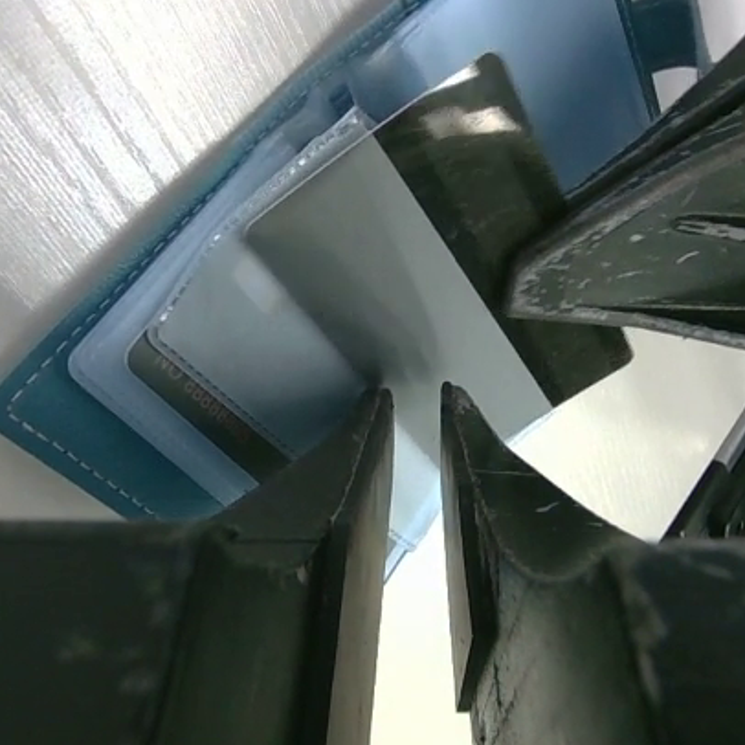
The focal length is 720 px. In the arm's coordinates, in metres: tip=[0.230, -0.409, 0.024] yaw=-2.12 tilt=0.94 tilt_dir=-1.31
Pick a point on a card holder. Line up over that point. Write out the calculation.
Card holder: pixel (85, 395)
Going straight down, the gripper lands at: (410, 405)
Error right in the image ≈ -0.062 m
Error up in the image ≈ 0.017 m
Image right, in the arm's axes = (cos(yaw), sin(yaw)) = (cos(-2.12), sin(-2.12)) = (-0.522, -0.853)
Image up, in the arm's axes = (-sin(yaw), cos(yaw)) = (0.853, -0.522)
Move = error right * image right + error up * image up = -0.062 * (-0.522, -0.853) + 0.017 * (0.853, -0.522) = (0.047, 0.044) m
Goal = tip + move = (0.230, -0.409) + (0.047, 0.044) = (0.277, -0.365) m
Distance to move = sqrt(0.047^2 + 0.044^2) = 0.064 m
Lined up before the move (within 0.02 m)? 0.064 >= 0.02, so no
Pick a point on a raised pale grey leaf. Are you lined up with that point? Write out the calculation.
Raised pale grey leaf: pixel (360, 266)
Going straight down, the gripper lands at: (410, 405)
Error right in the image ≈ -0.014 m
Error up in the image ≈ 0.031 m
Image right, in the arm's axes = (cos(yaw), sin(yaw)) = (cos(-2.12), sin(-2.12)) = (-0.522, -0.853)
Image up, in the arm's axes = (-sin(yaw), cos(yaw)) = (0.853, -0.522)
Move = error right * image right + error up * image up = -0.014 * (-0.522, -0.853) + 0.031 * (0.853, -0.522) = (0.034, -0.004) m
Goal = tip + move = (0.230, -0.409) + (0.034, -0.004) = (0.264, -0.413) m
Distance to move = sqrt(0.034^2 + (-0.004)^2) = 0.034 m
Lined up (within 0.02 m)? 0.034 >= 0.02, so no
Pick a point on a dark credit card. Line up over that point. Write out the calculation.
Dark credit card: pixel (479, 184)
Going straight down, the gripper lands at: (410, 405)
Error right in the image ≈ 0.006 m
Error up in the image ≈ 0.045 m
Image right, in the arm's axes = (cos(yaw), sin(yaw)) = (cos(-2.12), sin(-2.12)) = (-0.522, -0.853)
Image up, in the arm's axes = (-sin(yaw), cos(yaw)) = (0.853, -0.522)
Move = error right * image right + error up * image up = 0.006 * (-0.522, -0.853) + 0.045 * (0.853, -0.522) = (0.035, -0.029) m
Goal = tip + move = (0.230, -0.409) + (0.035, -0.029) = (0.265, -0.438) m
Distance to move = sqrt(0.035^2 + (-0.029)^2) = 0.045 m
Lined up before the move (within 0.02 m)? 0.045 >= 0.02, so no
